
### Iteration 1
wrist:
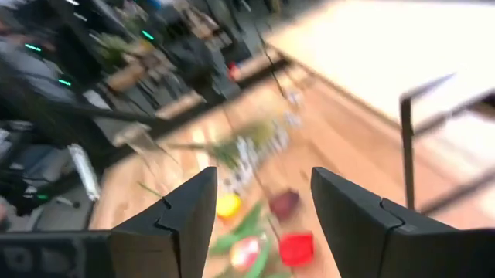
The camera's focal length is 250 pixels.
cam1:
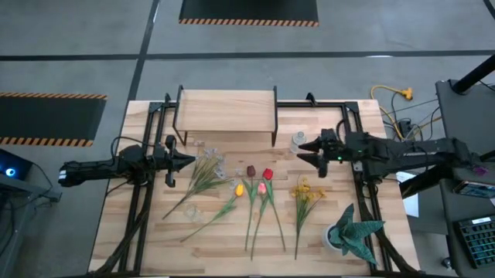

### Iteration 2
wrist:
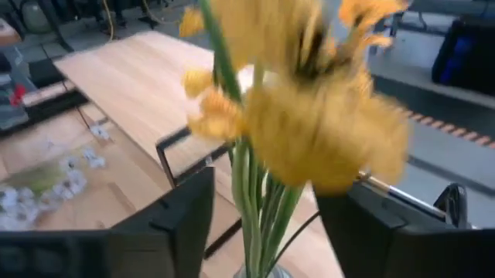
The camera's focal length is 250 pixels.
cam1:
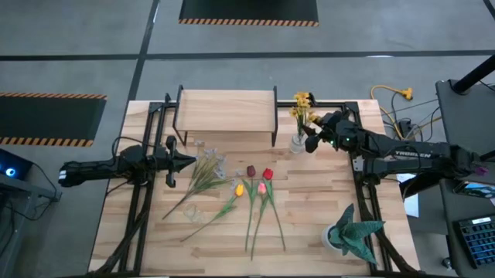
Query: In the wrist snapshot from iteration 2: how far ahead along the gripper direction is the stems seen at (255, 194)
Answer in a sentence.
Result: The gripper's remaining advance to be level with the stems seen at (255, 194) is 0.006 m.
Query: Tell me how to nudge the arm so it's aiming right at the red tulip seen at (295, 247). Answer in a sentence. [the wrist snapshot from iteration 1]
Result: To point right at the red tulip seen at (295, 247), I need to shift 0.048 m to the right and 0.175 m down.
